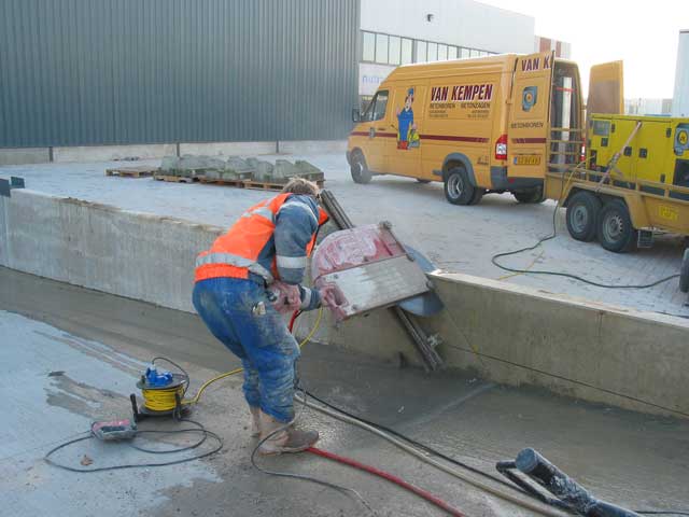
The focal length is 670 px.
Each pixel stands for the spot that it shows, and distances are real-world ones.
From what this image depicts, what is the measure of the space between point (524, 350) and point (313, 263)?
1.91m

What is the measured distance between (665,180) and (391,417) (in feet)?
17.4

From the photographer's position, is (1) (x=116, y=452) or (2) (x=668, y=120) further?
(2) (x=668, y=120)

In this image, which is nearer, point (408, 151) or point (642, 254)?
point (642, 254)

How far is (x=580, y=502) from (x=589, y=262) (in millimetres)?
5599

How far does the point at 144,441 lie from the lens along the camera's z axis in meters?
4.73

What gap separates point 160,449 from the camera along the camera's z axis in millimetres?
4598

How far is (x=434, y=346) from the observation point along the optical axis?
599 centimetres

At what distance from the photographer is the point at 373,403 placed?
5.61 m

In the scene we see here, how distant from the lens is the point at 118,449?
180 inches

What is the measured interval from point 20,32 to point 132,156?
16.0ft

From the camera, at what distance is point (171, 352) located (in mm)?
7180

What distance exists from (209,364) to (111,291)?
349 cm

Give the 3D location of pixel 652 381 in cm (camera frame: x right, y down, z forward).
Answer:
(224, 89, 483)

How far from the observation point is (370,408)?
550 centimetres

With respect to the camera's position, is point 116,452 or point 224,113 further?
point 224,113

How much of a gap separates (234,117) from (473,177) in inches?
580

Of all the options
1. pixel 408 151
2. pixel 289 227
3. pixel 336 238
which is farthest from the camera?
pixel 408 151

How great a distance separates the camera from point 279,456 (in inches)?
174

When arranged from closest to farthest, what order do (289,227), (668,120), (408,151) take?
(289,227)
(668,120)
(408,151)

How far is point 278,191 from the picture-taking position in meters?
14.0

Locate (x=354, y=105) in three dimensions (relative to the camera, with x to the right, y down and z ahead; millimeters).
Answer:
(453, -6796, 29531)

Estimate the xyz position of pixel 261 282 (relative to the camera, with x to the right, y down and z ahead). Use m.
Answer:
(-0.52, 0.15, 4.16)
